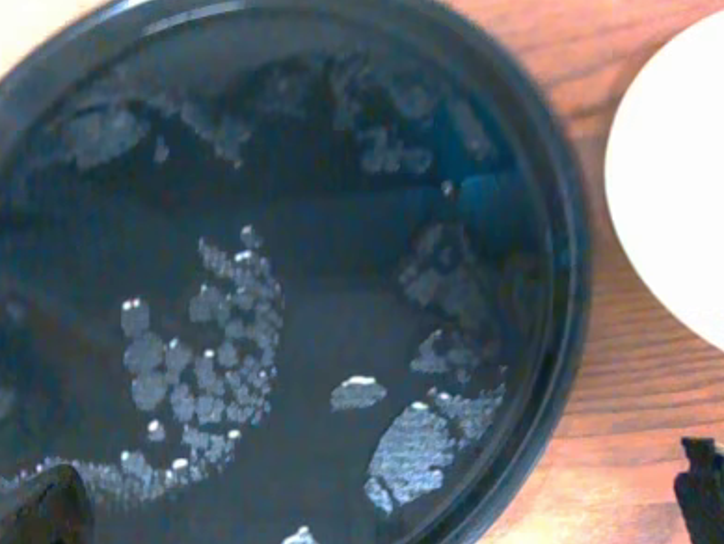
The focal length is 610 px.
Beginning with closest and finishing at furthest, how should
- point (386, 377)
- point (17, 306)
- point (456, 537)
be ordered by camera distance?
point (456, 537) < point (386, 377) < point (17, 306)

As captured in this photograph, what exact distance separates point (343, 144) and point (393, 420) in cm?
14.8

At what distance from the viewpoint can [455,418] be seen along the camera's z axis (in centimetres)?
27.2

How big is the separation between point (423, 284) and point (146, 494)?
6.46 inches

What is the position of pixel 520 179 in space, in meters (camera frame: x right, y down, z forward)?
(0.078, -0.045, 0.298)

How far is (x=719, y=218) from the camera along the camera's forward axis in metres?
0.285

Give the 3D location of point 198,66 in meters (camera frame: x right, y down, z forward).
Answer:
(-0.096, -0.121, 0.358)

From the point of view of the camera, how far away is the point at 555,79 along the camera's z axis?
0.327 meters

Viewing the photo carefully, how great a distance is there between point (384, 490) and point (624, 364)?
0.402ft

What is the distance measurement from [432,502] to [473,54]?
0.222 meters

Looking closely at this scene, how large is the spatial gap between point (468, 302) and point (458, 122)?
0.319 ft

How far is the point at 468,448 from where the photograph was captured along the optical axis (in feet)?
0.871

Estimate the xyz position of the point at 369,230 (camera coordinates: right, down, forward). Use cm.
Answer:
(0.4, -2.1, 30.9)

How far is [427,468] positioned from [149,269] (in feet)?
0.575

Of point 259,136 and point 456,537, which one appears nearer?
point 456,537

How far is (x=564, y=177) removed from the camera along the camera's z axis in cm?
28.6

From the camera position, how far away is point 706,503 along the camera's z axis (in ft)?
0.289

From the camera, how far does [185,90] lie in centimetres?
35.4

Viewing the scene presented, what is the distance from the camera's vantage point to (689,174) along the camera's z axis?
0.964 ft

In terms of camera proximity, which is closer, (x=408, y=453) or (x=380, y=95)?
(x=408, y=453)

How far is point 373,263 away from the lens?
303mm

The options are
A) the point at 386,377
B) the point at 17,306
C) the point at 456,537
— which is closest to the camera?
the point at 456,537

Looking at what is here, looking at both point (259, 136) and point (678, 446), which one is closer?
point (678, 446)
